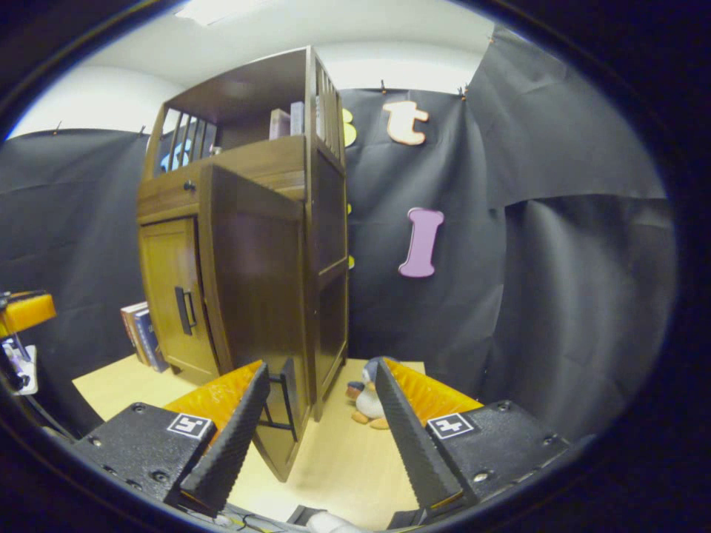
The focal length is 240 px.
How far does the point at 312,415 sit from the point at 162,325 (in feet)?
1.776

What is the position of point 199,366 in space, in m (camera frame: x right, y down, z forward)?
(-0.444, 0.336, 0.519)

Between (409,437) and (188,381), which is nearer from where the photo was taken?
(409,437)

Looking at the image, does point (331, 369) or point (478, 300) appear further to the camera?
point (478, 300)

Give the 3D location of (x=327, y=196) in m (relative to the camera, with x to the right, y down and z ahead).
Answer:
(-0.059, -0.179, 0.508)

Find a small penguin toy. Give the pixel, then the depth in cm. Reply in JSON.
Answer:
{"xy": [366, 400], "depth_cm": 50.1}

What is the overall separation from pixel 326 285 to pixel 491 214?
30.32 inches

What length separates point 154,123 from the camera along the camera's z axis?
0.424 meters

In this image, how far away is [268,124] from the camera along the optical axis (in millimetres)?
748

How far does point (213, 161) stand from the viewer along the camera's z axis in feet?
1.327

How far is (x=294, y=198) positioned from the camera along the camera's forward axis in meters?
0.385

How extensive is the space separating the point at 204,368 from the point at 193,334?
0.432 feet

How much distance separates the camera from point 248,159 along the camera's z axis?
39.0 cm

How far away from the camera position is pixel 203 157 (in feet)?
2.428

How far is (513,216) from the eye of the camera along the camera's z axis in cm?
70.6

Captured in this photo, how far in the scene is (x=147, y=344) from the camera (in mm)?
532

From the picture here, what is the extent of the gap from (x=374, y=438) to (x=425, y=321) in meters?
0.598
